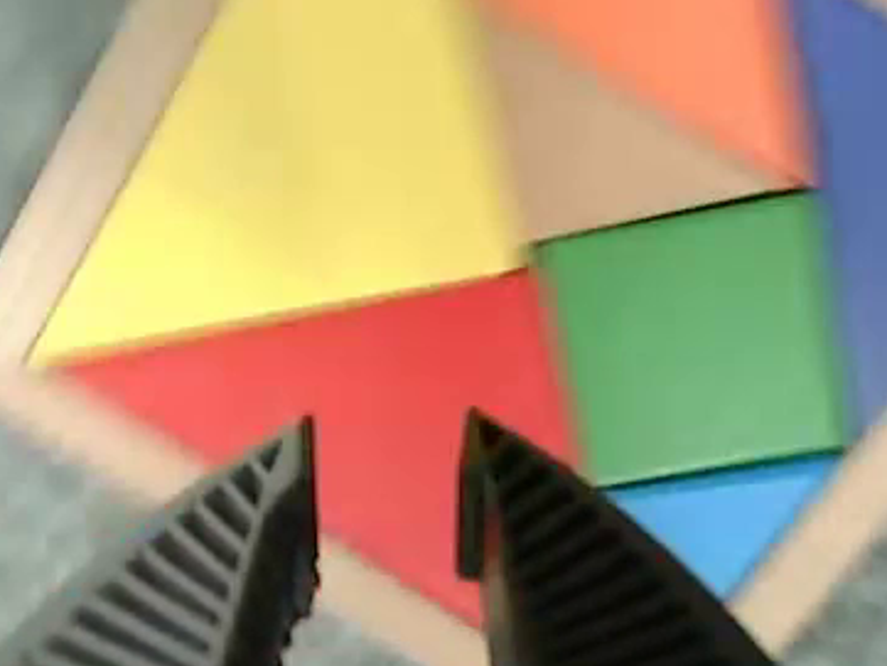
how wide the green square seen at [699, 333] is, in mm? 34 mm
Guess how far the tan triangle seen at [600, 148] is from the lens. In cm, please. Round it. 13 cm
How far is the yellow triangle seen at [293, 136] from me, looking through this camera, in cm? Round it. 14 cm
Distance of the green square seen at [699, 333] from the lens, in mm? 141 mm
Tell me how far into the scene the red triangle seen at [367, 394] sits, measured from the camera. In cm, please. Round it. 15 cm
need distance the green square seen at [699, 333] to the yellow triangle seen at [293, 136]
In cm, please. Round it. 6 cm
